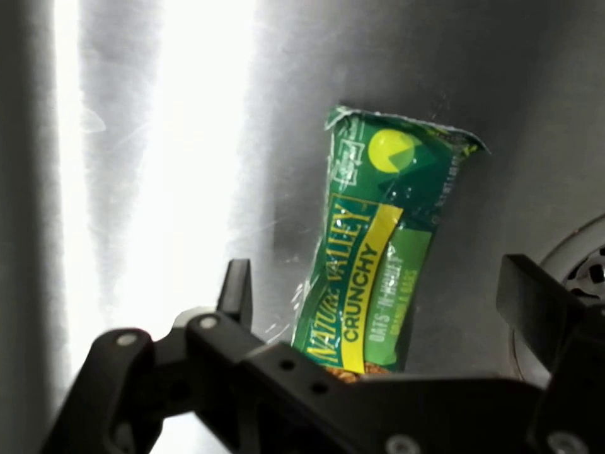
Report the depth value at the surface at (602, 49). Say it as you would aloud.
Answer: six inches
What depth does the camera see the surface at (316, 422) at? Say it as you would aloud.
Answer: three inches
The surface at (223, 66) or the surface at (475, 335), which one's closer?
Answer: the surface at (223, 66)
